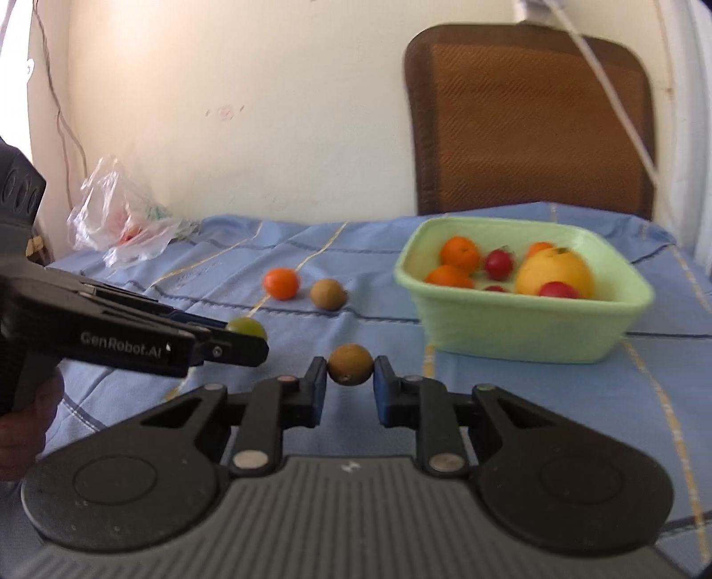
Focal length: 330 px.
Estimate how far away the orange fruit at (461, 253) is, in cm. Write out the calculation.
Physical size ≈ 3.7 cm
Opposite edges: (442, 246), (480, 261)
Size in pixels = √((480 − 442)² + (261 − 246)²) = 41 px
Depth = focal length × physical size ÷ size in pixels = 330 × 3.7 ÷ 41 = 29.8 cm
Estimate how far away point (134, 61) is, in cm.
47.8
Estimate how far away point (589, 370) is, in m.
0.166
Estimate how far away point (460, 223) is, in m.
0.310
